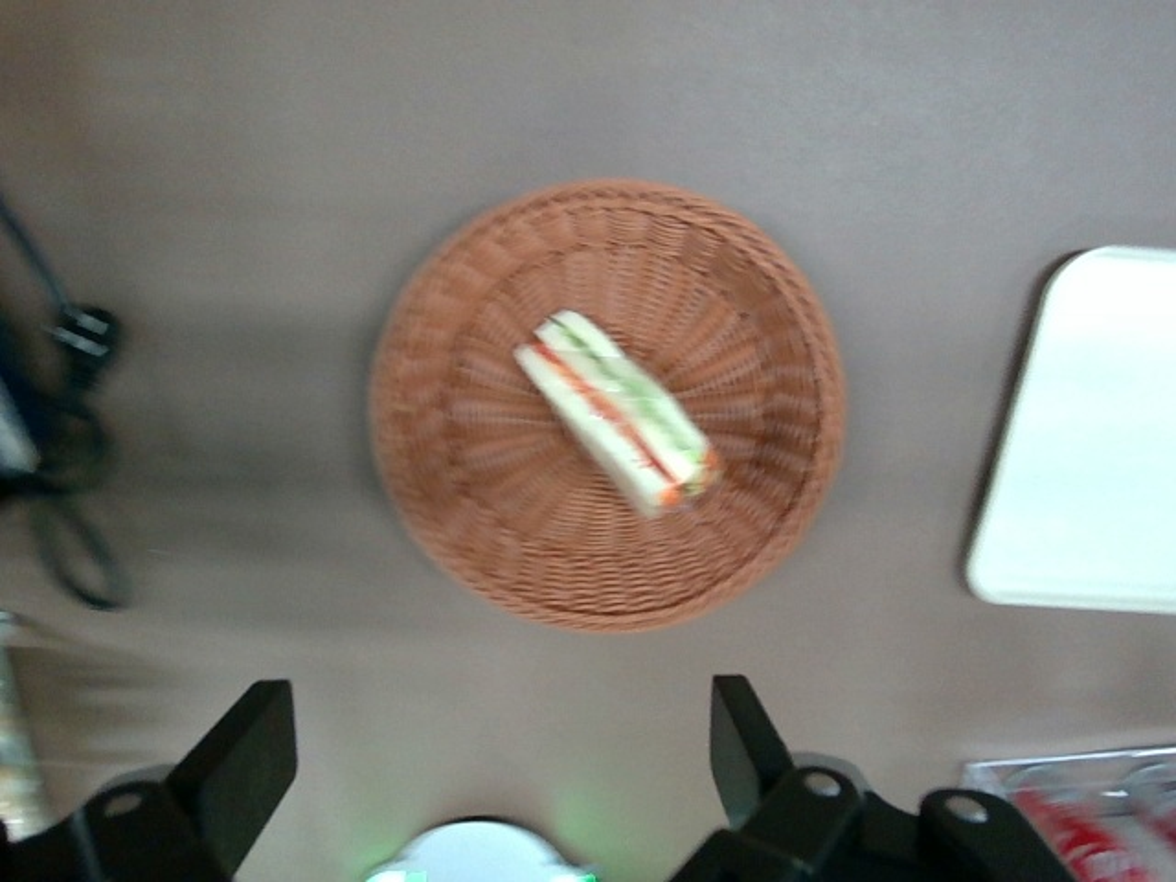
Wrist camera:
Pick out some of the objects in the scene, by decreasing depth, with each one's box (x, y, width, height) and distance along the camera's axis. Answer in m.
- clear plastic container: [963, 746, 213, 136]; 0.615 m
- red soda can: [1007, 766, 151, 116]; 0.603 m
- white rectangular tray: [967, 246, 209, 368]; 0.528 m
- round wicker basket: [369, 180, 474, 452]; 0.501 m
- sandwich: [514, 311, 206, 205]; 0.407 m

